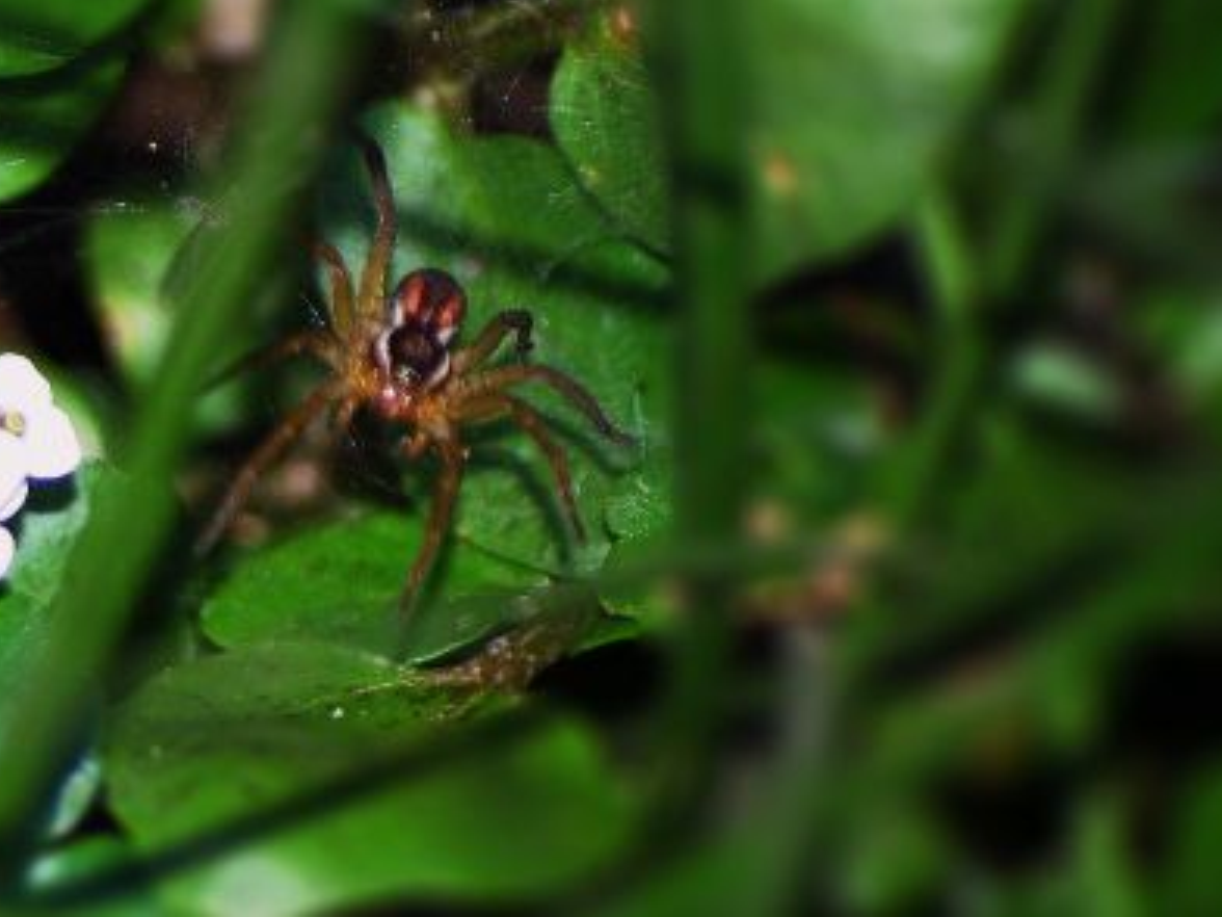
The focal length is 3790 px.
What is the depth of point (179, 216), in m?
0.173
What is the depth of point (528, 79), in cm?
17.6
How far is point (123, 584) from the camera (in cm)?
16.7
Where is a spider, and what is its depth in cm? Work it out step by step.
Pixel: (409, 375)
Endpoints: (303, 332), (628, 438)
Apparent size = √((628 − 303)² + (438 − 332)²) = 342 px
Real size ≈ 1.5 cm
Depth = focal length × real size ÷ apparent size = 3790 × 1.5 ÷ 342 = 16.6 cm
